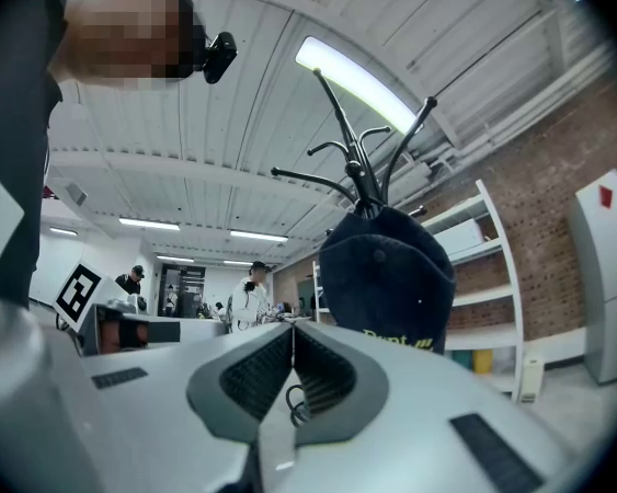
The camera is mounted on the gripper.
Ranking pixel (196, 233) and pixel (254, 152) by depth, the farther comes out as pixel (196, 233).
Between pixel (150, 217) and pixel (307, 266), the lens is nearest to pixel (150, 217).
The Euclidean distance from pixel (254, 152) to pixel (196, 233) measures 2.79 m.
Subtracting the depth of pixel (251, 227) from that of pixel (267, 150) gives -1.80 m.
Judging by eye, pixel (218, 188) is 2.21 m from the camera.
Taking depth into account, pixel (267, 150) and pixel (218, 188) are 1.05 m apart.
